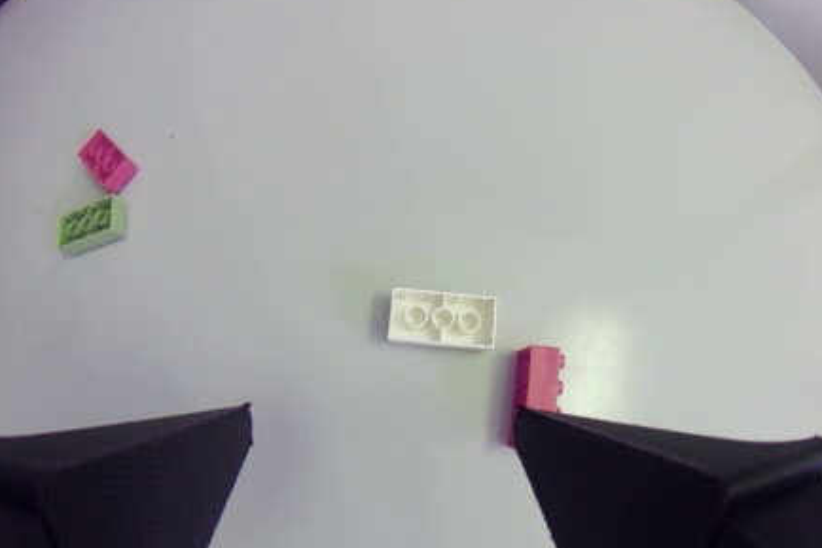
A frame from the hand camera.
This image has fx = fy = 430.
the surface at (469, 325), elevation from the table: 17 mm.
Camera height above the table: 274 mm.
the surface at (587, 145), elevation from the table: 0 mm.
